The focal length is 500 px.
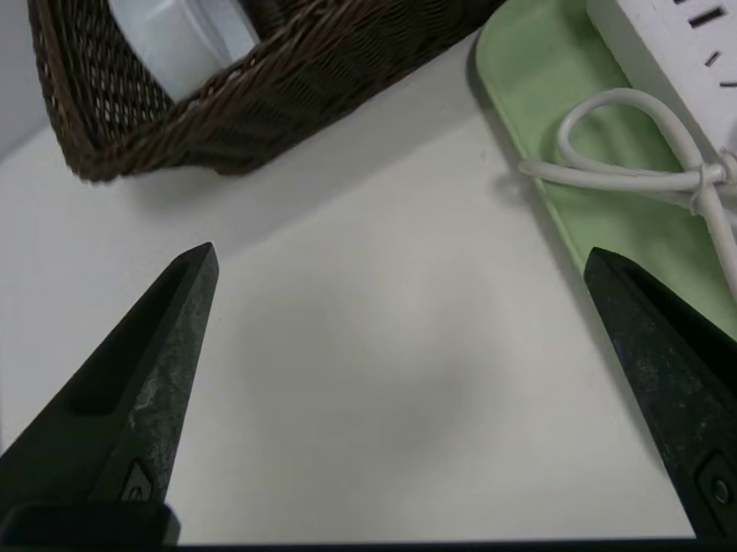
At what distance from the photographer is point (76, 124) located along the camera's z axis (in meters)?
0.26

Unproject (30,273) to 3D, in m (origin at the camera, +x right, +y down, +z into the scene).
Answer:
(-0.284, -0.002, 0.411)

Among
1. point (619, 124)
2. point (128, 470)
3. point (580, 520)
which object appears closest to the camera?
point (128, 470)

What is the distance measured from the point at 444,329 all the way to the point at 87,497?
20.6cm

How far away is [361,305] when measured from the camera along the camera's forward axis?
27.6cm

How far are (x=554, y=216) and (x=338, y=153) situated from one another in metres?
0.14

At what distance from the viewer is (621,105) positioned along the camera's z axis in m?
0.24

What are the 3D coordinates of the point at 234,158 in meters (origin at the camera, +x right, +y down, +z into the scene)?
(-0.080, -0.071, 0.297)

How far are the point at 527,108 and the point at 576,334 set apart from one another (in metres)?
0.12

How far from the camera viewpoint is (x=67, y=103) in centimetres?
26.3

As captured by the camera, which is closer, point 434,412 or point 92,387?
point 92,387

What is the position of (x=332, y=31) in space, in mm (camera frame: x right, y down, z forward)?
(-15, -101, 204)

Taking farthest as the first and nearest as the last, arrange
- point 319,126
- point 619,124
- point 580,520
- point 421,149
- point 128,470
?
point 319,126
point 421,149
point 619,124
point 580,520
point 128,470

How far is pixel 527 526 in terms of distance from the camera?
217mm

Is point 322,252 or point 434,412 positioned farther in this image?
point 322,252

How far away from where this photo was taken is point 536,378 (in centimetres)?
23.0

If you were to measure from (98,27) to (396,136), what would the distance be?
200 millimetres

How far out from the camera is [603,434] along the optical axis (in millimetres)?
214

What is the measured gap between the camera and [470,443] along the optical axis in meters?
0.24

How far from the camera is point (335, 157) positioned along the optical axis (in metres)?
0.30

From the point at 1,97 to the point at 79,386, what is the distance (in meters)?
0.45

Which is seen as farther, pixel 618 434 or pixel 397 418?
pixel 397 418

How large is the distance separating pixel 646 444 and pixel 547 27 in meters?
0.21
